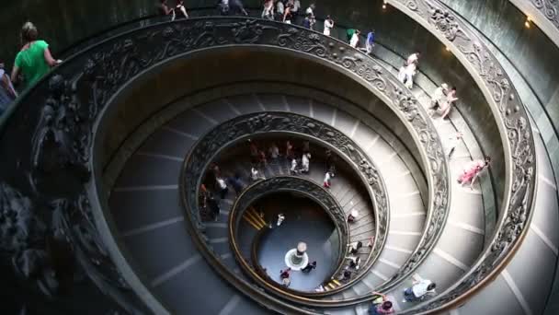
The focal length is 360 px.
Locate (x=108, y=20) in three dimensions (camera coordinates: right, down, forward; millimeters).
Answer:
(-4967, -3977, 10484)

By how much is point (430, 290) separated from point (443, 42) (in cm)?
784

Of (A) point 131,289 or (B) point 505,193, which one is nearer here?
(A) point 131,289

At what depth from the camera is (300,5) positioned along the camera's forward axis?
1411 centimetres

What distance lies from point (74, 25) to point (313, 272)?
475 inches

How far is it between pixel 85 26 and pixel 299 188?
9.64 meters

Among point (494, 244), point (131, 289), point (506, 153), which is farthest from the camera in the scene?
point (506, 153)

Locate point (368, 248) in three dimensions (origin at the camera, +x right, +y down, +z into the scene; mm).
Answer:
(3435, 3506, 13938)

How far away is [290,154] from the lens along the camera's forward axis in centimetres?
1507

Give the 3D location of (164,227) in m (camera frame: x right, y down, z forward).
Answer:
(-2.75, 1.68, 8.59)

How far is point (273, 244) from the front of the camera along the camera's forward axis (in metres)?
15.7

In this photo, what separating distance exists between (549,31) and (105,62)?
36.7ft

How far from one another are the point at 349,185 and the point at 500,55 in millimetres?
7224

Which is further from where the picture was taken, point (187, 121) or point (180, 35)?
point (187, 121)

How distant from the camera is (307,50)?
12570 mm

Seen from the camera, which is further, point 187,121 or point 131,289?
point 187,121

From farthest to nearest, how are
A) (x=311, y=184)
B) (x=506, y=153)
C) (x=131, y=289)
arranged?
(x=311, y=184)
(x=506, y=153)
(x=131, y=289)

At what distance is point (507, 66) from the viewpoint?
1138 cm

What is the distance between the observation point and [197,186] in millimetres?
10586

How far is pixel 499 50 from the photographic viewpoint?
11.7 m

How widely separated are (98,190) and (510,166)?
914 centimetres

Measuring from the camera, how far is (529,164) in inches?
315

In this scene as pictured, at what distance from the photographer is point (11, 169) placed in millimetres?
4320
